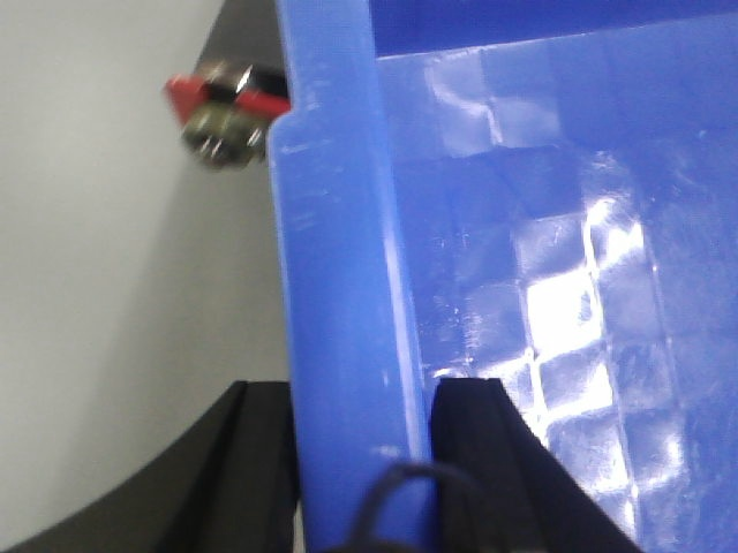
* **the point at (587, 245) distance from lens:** 26 centimeters
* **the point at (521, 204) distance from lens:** 27 centimeters
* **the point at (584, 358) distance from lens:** 26 centimeters
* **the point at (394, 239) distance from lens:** 10 centimeters
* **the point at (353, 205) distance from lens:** 10 centimeters
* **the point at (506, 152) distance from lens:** 27 centimeters
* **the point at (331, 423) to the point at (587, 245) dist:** 21 centimeters
